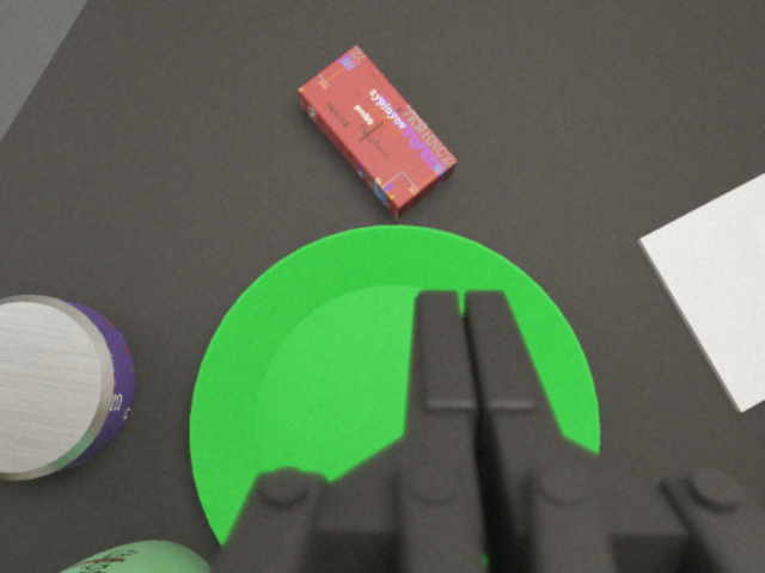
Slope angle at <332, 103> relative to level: 0°
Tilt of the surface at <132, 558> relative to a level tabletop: 88°
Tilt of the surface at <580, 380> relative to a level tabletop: 32°
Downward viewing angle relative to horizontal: 82°
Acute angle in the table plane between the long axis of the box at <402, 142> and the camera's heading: 44°
